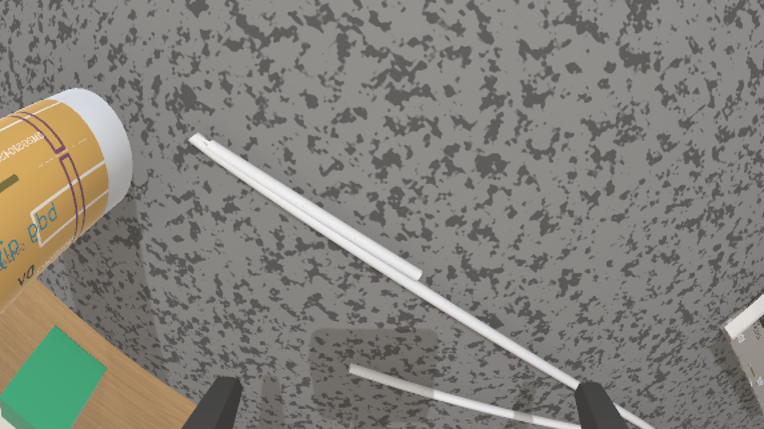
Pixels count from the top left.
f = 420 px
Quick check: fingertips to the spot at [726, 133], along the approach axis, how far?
Around 4.1 centimeters.
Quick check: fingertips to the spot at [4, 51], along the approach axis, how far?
Around 4.8 centimeters.
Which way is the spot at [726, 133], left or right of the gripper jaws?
Right.
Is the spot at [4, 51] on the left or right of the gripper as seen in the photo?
Left.
